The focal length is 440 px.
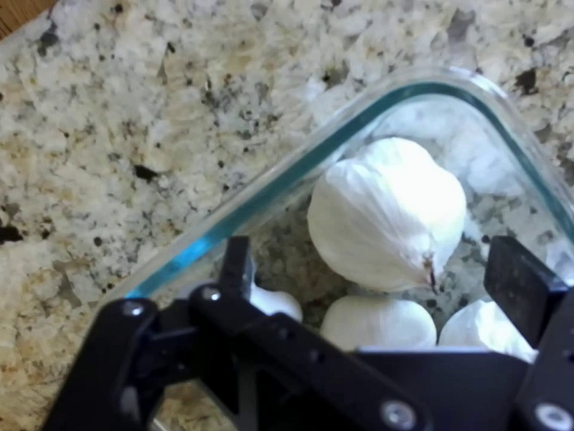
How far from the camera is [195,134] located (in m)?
0.194

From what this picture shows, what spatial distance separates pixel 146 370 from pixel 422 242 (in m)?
0.099

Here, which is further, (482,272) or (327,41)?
(482,272)

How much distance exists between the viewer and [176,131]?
0.636 ft

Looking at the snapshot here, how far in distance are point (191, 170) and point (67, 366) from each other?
0.124 m

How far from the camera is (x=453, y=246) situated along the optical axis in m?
0.166

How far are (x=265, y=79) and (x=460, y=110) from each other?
8.4 cm

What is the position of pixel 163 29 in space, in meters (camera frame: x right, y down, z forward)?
(-0.052, -0.078, 0.184)

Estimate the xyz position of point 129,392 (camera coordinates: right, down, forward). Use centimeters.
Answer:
(-2.9, 3.3, 8.1)

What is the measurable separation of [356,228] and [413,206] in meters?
0.021

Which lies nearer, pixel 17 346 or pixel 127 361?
pixel 127 361

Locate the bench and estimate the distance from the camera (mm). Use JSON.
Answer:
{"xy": [54, 180], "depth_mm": 202}

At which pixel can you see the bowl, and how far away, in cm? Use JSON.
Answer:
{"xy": [432, 88], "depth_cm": 18.4}

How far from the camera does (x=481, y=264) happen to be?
20.2 cm

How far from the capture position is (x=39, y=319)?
221 mm

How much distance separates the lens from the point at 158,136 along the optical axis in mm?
195

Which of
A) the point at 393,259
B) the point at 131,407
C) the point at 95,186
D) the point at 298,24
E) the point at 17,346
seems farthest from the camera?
the point at 17,346

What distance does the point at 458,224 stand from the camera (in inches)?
6.47

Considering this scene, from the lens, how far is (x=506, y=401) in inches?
3.20
